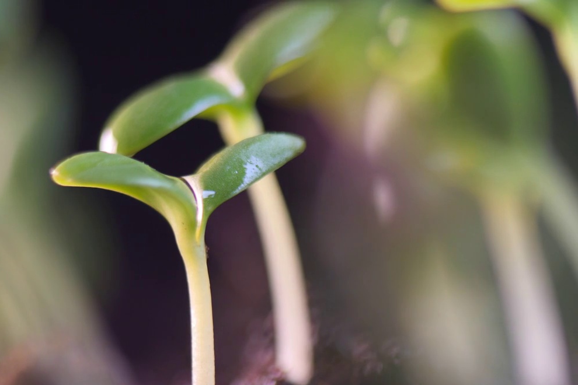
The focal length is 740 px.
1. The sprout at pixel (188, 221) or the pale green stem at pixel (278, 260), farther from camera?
the pale green stem
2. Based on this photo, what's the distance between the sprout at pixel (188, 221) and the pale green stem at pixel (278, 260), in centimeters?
3.0cm
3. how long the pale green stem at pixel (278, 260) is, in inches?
1.4in
